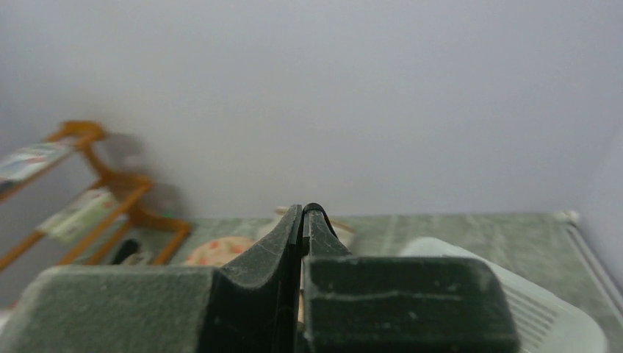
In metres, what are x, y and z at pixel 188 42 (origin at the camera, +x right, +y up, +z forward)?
(-0.221, 0.228, 0.544)

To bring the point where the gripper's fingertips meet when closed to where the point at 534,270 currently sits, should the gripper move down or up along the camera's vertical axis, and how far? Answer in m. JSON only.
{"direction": "down", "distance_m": 0.156}

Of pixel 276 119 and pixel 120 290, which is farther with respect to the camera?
pixel 276 119

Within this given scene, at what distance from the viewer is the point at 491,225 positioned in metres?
0.671

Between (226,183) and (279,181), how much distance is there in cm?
12.8

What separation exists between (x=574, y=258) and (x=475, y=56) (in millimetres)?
420

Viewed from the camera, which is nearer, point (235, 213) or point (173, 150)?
point (173, 150)

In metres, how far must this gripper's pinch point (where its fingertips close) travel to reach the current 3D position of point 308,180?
0.554

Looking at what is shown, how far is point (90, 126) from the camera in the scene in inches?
24.43

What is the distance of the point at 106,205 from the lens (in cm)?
63.4

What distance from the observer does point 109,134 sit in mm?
692

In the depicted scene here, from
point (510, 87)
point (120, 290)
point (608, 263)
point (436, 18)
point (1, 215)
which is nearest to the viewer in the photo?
point (120, 290)

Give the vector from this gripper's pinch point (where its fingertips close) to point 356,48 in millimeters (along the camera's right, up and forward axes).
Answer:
(70, 225, 369)

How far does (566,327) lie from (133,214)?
0.881 metres

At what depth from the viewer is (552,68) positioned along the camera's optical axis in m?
0.501

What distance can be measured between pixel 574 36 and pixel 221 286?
24.66 inches

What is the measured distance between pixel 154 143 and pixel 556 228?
2.826 feet

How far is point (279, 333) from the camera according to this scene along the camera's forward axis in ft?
0.205

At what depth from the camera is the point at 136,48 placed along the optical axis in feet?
1.843

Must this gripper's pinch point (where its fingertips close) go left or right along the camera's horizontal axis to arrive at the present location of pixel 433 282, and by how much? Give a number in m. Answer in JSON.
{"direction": "right", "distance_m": 0.018}

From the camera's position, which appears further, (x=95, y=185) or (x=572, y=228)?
(x=95, y=185)

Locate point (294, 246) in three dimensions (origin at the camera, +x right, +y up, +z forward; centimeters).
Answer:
(-0.7, -2.1, 9.4)

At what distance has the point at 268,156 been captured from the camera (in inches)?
26.59

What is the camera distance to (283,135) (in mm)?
639

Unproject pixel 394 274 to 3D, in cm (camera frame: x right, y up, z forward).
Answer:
(0.8, -1.0, 3.3)

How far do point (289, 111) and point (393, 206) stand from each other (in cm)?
31.7

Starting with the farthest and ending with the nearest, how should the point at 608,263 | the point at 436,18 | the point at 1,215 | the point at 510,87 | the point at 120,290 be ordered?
the point at 1,215, the point at 608,263, the point at 510,87, the point at 436,18, the point at 120,290
